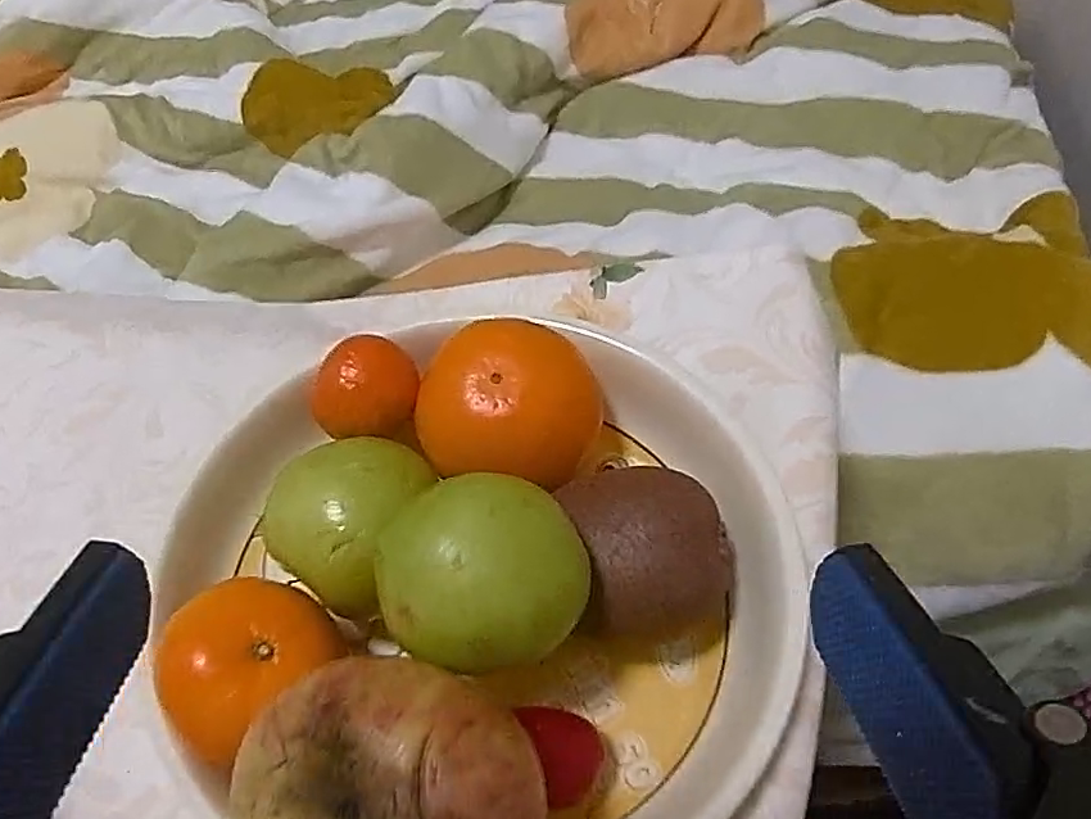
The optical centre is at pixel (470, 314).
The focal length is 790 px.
Q1. What is the position of the brown kiwi expressed in the camera frame? Axes: x right, y down, z forward. Answer in mm.
A1. (48, 54, 204)

Q2. Measured from the camera, what are the coordinates of the green apple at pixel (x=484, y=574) along x right, y down, z forward? Please use mm.
A2. (2, 56, 177)

